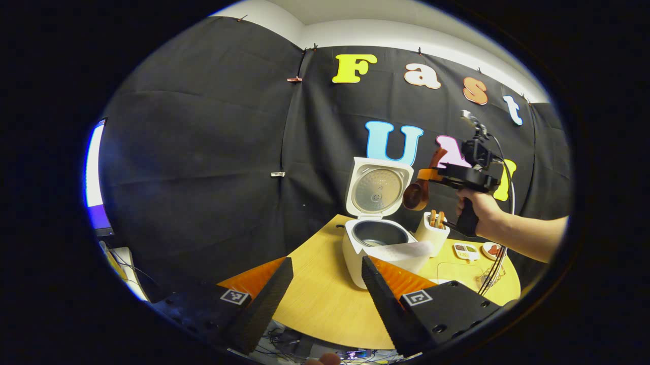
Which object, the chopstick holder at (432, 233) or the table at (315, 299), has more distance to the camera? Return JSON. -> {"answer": "chopstick holder"}
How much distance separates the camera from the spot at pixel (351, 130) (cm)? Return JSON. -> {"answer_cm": 89.1}
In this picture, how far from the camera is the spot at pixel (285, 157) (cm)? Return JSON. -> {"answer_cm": 100.2}
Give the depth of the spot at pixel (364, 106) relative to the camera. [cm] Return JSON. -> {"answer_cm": 84.0}
